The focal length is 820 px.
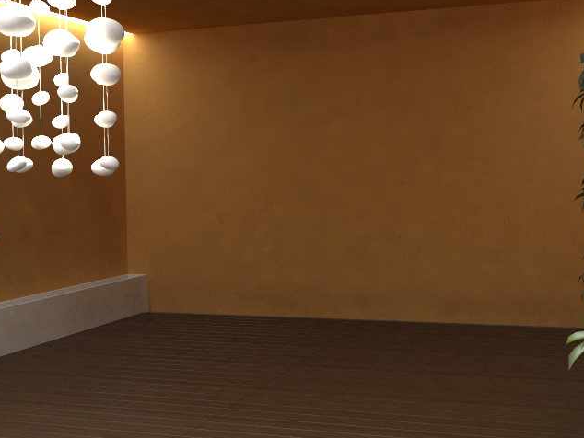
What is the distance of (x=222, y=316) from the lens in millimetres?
8452

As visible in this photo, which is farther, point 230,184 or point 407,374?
point 230,184

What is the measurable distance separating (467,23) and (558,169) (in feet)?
5.31

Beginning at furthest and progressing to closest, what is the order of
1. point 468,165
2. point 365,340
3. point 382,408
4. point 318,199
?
point 318,199 > point 468,165 > point 365,340 > point 382,408

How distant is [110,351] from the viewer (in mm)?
7009

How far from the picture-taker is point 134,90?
892 centimetres

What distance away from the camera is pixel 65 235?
810 cm

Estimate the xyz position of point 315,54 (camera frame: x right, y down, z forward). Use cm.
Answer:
(23, -165, 811)

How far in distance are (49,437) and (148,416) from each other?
0.59 meters

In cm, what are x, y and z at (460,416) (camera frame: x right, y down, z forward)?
(99, 116, 482)

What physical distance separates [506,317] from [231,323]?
8.63 ft

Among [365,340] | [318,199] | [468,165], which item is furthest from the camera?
[318,199]

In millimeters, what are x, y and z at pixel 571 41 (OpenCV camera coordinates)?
(2533, -1606, 7168)

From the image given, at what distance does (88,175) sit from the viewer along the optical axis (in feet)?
27.6

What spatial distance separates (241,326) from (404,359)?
2.10m

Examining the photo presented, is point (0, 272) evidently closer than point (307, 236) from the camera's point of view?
Yes

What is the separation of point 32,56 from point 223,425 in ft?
7.82

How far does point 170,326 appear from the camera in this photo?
317 inches

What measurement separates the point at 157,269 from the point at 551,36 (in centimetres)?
471

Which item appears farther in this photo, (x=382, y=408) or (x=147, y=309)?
(x=147, y=309)

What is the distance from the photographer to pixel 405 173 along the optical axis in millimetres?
7833

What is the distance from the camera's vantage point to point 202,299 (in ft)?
28.7

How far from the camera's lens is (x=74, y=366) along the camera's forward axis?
649 centimetres
